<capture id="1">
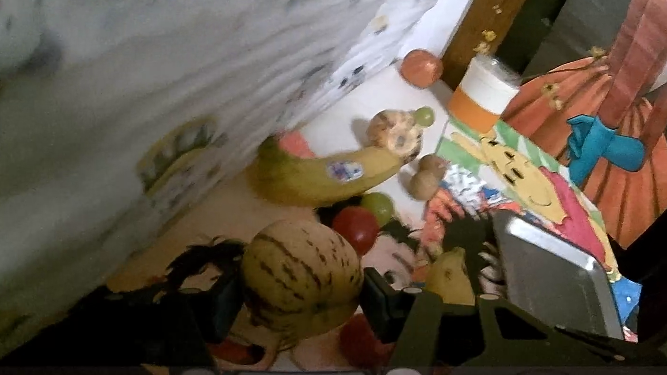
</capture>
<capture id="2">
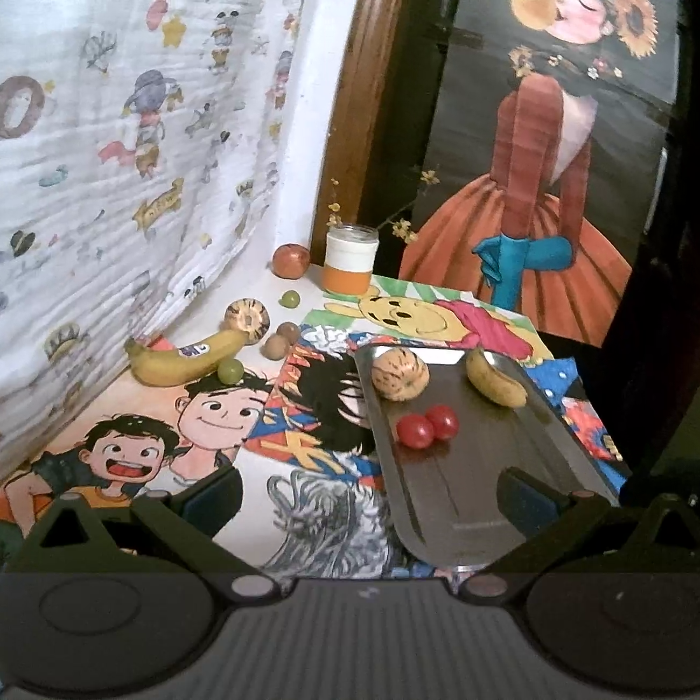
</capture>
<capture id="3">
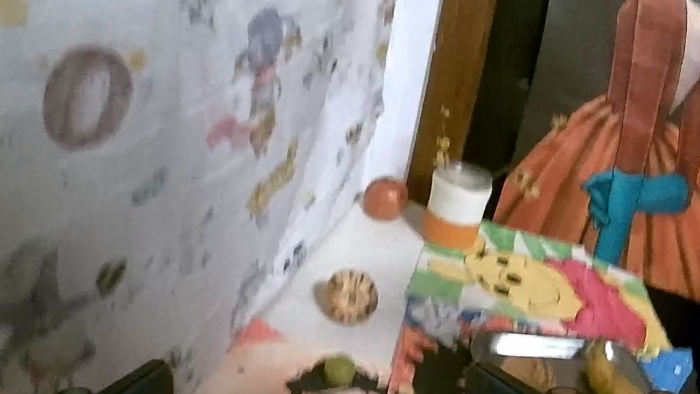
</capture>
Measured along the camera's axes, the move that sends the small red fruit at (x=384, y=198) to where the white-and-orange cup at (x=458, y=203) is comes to 9.0 cm to the right, 1.3 cm down and 6.6 cm back.
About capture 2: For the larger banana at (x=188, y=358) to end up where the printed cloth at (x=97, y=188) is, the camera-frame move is 1.5 cm to the left, 10.7 cm up and 13.8 cm back.
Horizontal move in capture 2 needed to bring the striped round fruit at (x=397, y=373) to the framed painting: right.
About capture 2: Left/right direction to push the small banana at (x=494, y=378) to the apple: left.
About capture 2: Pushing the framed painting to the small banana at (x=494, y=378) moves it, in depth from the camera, closer
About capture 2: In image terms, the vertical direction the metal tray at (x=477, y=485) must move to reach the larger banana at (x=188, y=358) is up.
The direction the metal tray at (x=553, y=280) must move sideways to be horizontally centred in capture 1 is left.
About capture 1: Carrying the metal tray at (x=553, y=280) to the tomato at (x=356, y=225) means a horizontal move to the left in the frame.
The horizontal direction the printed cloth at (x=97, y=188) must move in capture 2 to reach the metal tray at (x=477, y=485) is right.
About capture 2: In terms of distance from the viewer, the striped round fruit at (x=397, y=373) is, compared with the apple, closer.
